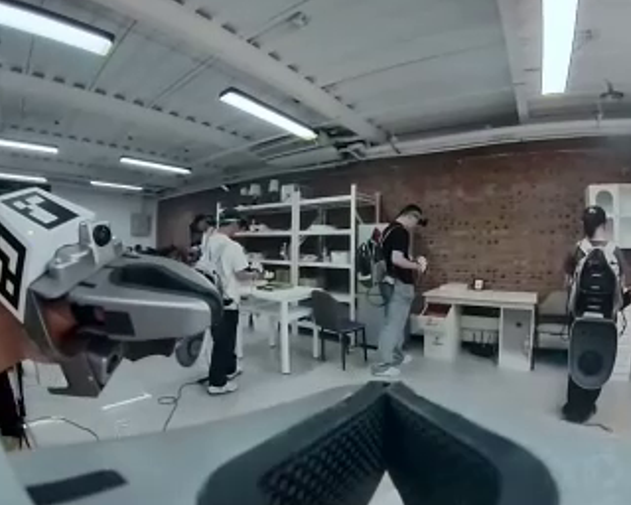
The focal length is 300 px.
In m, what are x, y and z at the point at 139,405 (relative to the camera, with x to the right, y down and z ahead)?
(-1.491, 1.236, 2.230)

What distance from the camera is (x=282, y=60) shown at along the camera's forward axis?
246.3cm

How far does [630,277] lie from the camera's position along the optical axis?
6.671 feet

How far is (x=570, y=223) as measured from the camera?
2.530 metres

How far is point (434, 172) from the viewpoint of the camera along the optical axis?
11.887ft

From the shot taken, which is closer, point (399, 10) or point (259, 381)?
point (399, 10)

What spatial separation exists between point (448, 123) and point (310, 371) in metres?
3.555

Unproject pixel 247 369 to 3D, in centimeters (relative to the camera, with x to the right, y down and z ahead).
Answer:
(-74.2, 122.8, 308.2)

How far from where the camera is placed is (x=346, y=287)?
4253mm

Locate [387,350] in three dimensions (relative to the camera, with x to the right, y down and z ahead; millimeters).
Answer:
(711, 1012, 2902)

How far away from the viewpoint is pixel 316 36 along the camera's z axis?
209.5 cm

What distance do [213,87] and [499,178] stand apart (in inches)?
137.16

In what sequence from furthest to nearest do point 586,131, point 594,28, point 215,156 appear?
point 215,156 → point 586,131 → point 594,28

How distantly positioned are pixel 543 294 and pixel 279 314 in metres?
2.975

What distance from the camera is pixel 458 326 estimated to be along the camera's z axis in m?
3.168

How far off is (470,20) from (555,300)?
2.914m

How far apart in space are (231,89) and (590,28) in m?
2.998

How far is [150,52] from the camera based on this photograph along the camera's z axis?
2309 millimetres

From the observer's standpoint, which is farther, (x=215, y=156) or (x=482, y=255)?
(x=215, y=156)

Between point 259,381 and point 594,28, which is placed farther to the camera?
point 259,381

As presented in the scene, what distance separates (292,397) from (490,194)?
311.9 centimetres

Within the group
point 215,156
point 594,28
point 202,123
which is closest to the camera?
point 594,28

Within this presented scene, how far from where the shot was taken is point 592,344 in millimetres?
1374
